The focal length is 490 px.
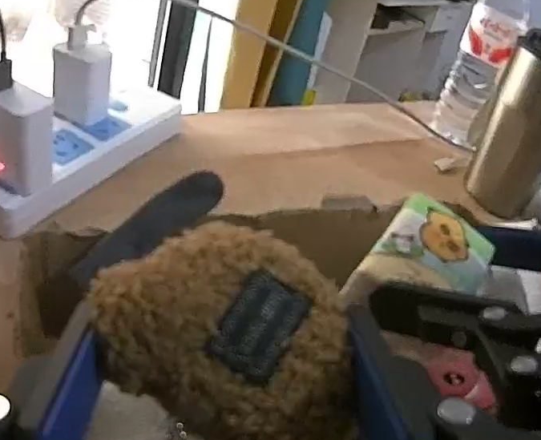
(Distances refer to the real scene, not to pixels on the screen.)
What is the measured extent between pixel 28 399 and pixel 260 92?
106.1 centimetres

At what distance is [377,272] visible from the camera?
17.4 cm

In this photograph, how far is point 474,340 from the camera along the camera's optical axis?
139 millimetres

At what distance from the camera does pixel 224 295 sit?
10.8 centimetres

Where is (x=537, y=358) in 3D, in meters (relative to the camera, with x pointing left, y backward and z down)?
(-0.070, -0.112, 0.037)

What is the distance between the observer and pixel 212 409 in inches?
3.93

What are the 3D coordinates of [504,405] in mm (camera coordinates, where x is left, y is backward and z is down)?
(-63, -115, 50)

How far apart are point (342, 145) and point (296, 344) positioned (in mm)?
367

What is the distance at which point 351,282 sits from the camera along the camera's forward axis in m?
0.180

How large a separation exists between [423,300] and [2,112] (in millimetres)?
225

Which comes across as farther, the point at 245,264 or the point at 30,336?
the point at 30,336

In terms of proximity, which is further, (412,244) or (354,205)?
(354,205)

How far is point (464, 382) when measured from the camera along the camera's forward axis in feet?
0.712

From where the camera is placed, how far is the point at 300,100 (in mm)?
1282

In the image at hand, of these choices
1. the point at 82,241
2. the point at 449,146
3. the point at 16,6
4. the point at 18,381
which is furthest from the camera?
the point at 16,6

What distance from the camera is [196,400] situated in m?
0.100

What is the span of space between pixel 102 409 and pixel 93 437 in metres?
0.012

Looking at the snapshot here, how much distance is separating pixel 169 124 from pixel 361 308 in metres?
0.302

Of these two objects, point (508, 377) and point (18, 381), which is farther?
point (508, 377)

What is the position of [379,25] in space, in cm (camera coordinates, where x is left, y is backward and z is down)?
(-31.1, -126.4, -53.1)

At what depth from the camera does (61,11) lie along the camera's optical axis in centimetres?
170.1

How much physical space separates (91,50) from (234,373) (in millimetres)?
283

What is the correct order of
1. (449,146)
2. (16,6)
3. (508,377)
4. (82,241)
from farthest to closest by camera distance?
(16,6) → (449,146) → (82,241) → (508,377)
